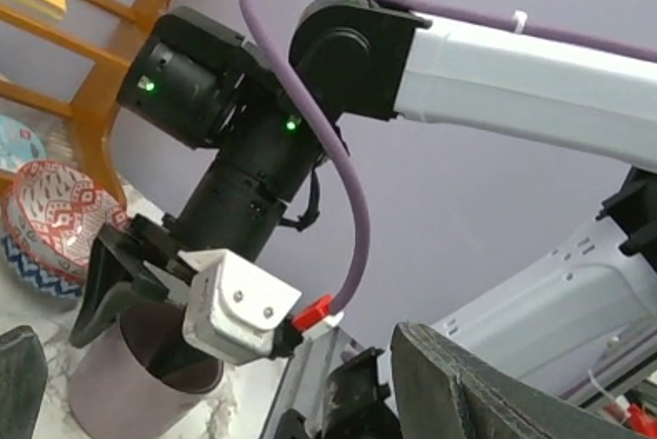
Q1. Is the mauve mug located at the right of the gripper, in this picture?
A: Yes B: No
A1. B

Q2. After a 300 millimeters push forward along its pointing axis, is the end effector still shy of the mauve mug?
A: No B: Yes
A2. A

